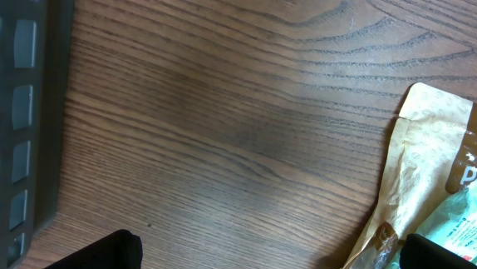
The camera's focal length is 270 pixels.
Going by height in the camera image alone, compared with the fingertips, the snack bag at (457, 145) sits higher.
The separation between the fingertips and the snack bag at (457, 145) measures 169 mm.
